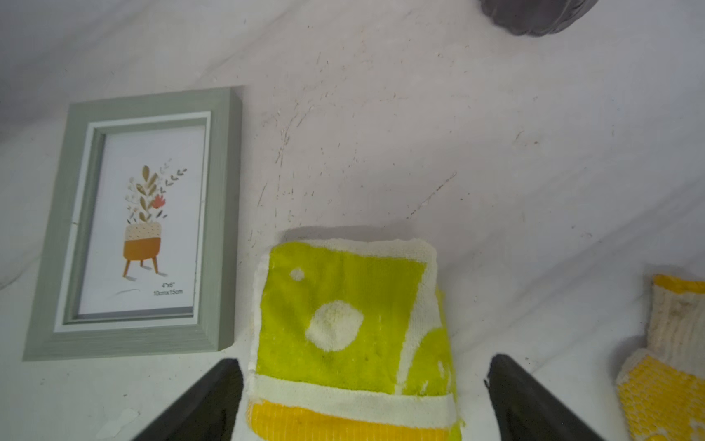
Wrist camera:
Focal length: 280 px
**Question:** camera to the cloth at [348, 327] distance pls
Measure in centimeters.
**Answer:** The depth is 19.1 cm.

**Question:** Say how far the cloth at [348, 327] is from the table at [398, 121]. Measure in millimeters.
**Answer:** 163 mm or so.

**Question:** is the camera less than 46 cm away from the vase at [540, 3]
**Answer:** Yes

